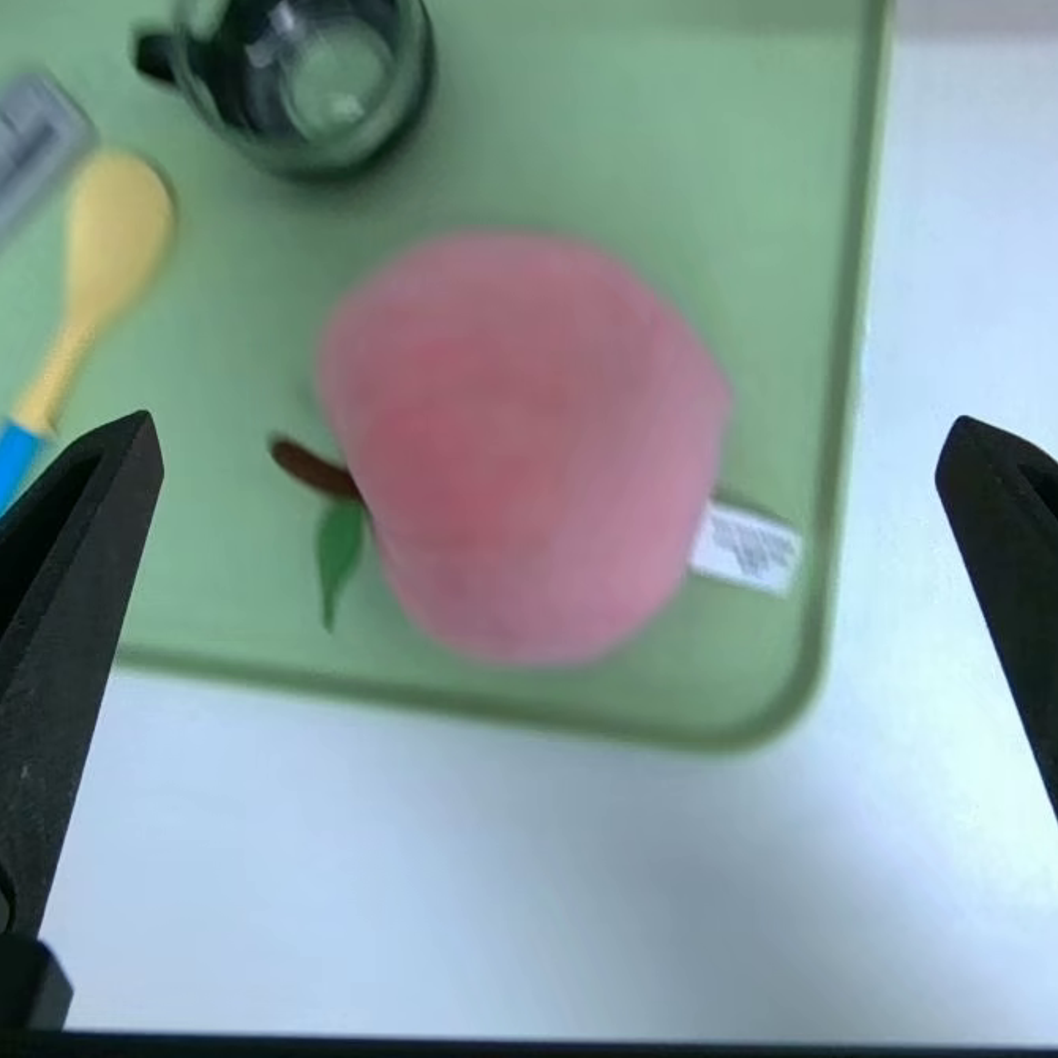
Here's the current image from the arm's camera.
Width of the peach at <528, 442> please. In m, please. Number only.
=> 0.109
